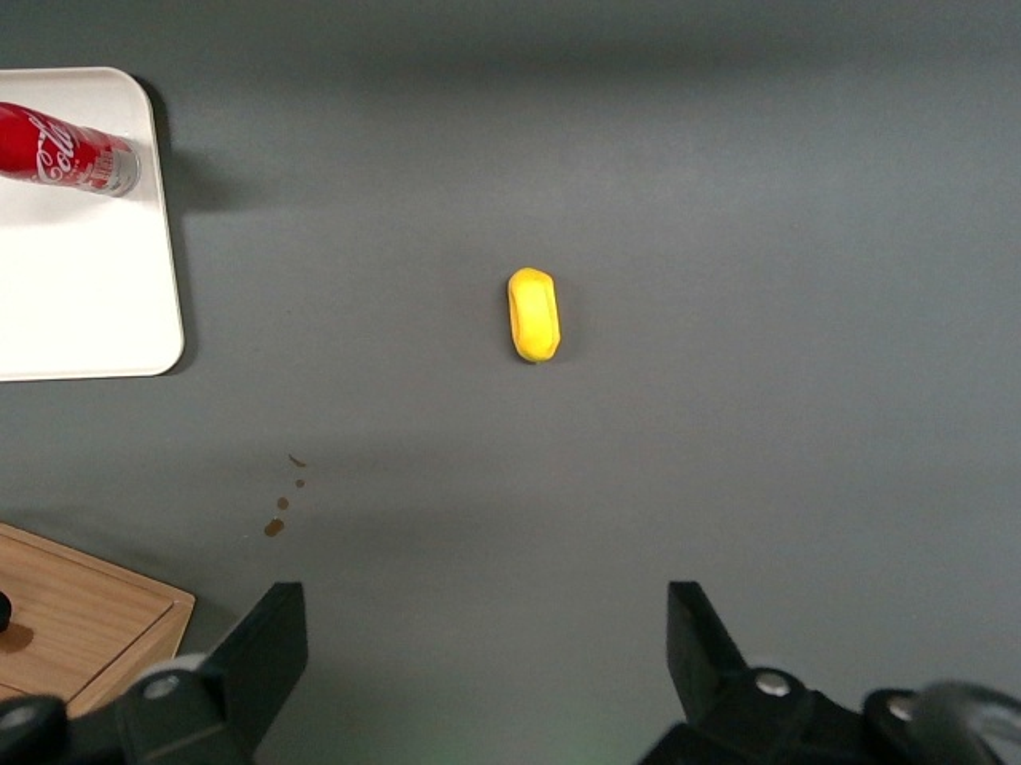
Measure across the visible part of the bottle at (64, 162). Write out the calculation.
Actual span ≈ 4.8 cm
Endpoints: (60, 186), (72, 125)
Span in pixels = sqrt((72 - 60)^2 + (186 - 125)^2) = 62 px
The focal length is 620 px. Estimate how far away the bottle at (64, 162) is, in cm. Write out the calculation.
Distance = focal length * actual span / span in pixels = 620 * 4.8 / 62 = 48.0 cm
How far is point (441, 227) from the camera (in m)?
0.557
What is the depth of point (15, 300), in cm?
56.1
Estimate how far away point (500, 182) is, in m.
0.551
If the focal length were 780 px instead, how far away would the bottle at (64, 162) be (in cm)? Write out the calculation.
Distance = focal length * actual span / span in pixels = 780 * 4.8 / 62 = 60.4 cm
